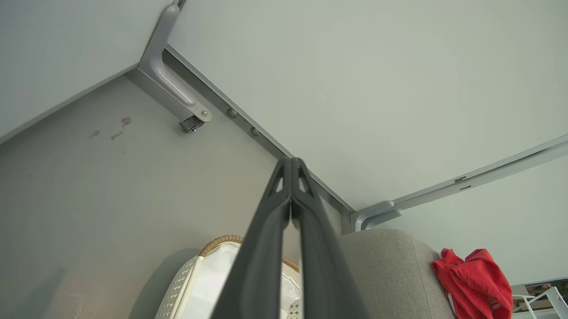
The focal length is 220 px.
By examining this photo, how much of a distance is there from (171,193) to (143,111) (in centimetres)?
22.6

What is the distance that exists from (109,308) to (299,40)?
65.7 cm

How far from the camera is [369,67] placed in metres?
0.545

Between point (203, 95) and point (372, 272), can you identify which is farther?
point (203, 95)

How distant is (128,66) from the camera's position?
0.465m

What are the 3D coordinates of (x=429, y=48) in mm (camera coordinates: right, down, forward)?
(336, -242, 490)

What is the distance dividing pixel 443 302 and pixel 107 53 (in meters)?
0.836

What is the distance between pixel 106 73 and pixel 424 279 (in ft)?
2.646

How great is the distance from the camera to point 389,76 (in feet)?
1.806

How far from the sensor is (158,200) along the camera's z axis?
47.0cm

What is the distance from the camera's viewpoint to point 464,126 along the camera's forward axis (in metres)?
0.604

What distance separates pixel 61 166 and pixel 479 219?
1.296 m

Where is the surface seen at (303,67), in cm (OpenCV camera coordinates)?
(5.1, -22.5, 57.2)

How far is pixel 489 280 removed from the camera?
1.398 feet

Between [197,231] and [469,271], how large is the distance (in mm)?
610

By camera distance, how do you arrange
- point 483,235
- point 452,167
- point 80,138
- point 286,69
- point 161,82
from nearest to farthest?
point 80,138 → point 161,82 → point 286,69 → point 452,167 → point 483,235

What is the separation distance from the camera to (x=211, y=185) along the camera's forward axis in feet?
1.909

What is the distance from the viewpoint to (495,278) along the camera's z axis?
43.6 centimetres

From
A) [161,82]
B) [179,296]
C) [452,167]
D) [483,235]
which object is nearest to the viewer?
[179,296]

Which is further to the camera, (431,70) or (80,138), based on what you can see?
(431,70)

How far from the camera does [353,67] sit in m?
0.551

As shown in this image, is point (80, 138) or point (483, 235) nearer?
point (80, 138)

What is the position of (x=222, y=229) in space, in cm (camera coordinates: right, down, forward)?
(-15.8, 19.7, 54.3)
